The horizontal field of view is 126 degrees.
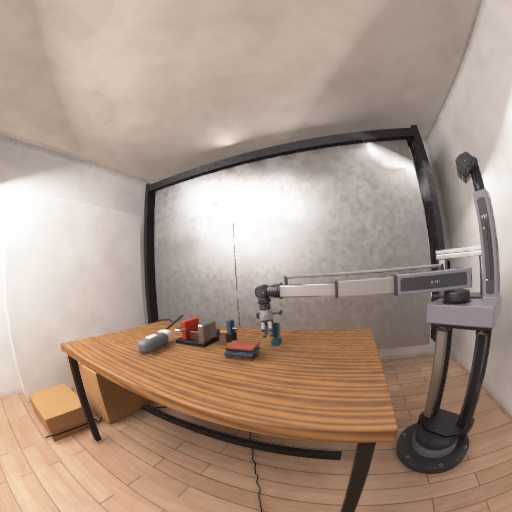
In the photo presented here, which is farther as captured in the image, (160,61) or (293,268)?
(293,268)

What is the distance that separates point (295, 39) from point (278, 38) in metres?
0.112

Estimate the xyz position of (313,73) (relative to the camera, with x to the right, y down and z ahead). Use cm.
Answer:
(44.1, -139.8, 135.6)

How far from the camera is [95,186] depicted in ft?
7.781

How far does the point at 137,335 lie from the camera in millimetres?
1388

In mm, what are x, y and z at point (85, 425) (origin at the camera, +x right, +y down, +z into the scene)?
(-1266, 1259, 1058)

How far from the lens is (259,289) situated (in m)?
1.177

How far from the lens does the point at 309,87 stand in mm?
1526

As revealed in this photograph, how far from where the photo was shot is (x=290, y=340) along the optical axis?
1.240m

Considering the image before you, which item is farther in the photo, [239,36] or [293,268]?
[293,268]

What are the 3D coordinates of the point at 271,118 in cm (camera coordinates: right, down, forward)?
(15.1, -133.9, 198.6)

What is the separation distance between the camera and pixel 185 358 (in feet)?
3.299

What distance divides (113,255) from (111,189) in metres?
0.964

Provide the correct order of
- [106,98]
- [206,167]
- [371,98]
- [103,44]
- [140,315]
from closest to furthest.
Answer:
1. [103,44]
2. [106,98]
3. [371,98]
4. [206,167]
5. [140,315]

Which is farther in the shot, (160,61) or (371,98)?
(371,98)

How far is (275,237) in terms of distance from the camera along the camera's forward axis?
2.086 m

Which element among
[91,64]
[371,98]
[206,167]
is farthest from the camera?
[206,167]

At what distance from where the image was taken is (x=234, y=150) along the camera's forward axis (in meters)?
2.598

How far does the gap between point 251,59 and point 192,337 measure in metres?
1.883

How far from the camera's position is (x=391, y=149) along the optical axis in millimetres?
1688

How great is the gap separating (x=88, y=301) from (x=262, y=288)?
2010mm

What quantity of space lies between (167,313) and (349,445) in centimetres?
229.3

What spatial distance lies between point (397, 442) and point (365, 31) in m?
2.561
